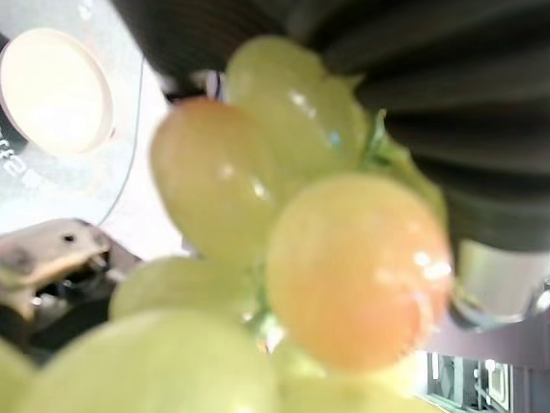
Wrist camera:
Could you work out the distance between the spot at pixel (x=206, y=327) and the spot at pixel (x=514, y=312)?
1. 8 cm
2. 2 cm
3. 4 cm
4. 16 cm

1. 8 cm

need distance the spot at pixel (x=147, y=104) to the spot at pixel (x=7, y=76)
1. 32 cm
2. 15 cm

1. 32 cm

Find the real distance, not the image one, between the spot at pixel (x=130, y=366) and the spot at pixel (x=250, y=142).
1. 7 cm
2. 10 cm
3. 15 cm

1. 7 cm

